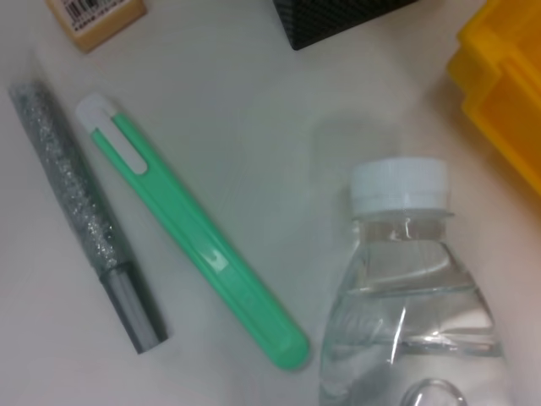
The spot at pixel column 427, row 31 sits 19.9 cm from the camera.
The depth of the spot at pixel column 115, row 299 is 18.4 cm.
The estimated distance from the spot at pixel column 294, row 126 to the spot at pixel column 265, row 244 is 4.7 cm.
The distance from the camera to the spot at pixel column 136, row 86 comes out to 20.2 cm.
